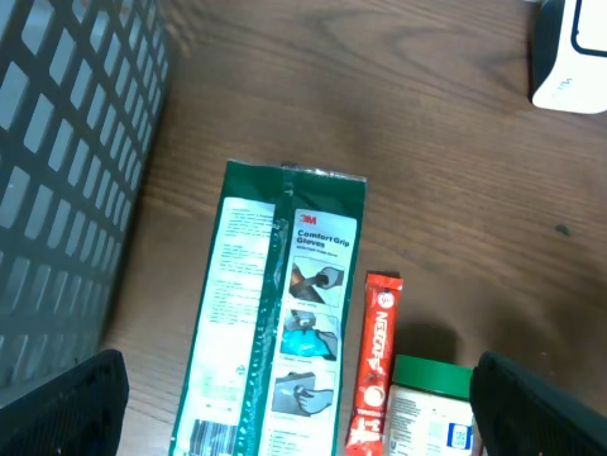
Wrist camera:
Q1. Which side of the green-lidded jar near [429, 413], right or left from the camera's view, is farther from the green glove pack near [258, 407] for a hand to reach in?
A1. right

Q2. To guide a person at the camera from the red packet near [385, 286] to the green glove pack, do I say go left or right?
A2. left

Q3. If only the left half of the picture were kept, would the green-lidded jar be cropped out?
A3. yes

